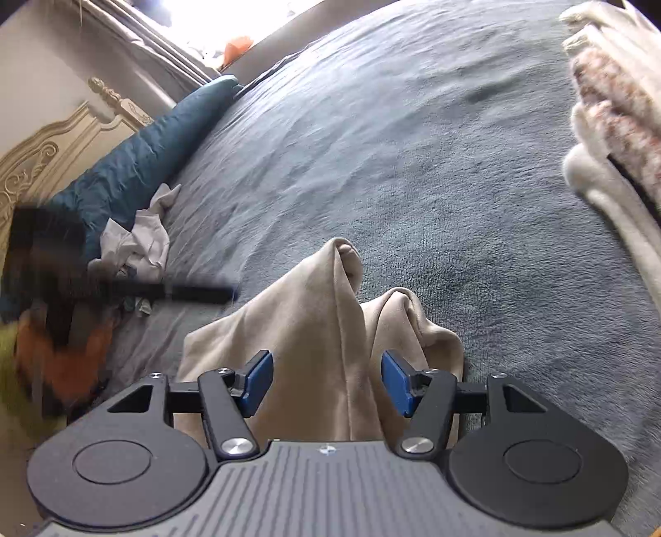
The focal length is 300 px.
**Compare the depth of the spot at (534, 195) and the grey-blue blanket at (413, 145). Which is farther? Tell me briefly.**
The grey-blue blanket at (413, 145).

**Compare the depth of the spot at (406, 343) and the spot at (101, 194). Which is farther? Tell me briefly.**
The spot at (101, 194).

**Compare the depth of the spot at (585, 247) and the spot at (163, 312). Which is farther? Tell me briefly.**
The spot at (163, 312).

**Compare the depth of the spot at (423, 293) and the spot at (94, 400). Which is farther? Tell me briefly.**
The spot at (94, 400).

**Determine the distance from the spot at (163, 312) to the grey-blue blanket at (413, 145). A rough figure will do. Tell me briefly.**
510mm

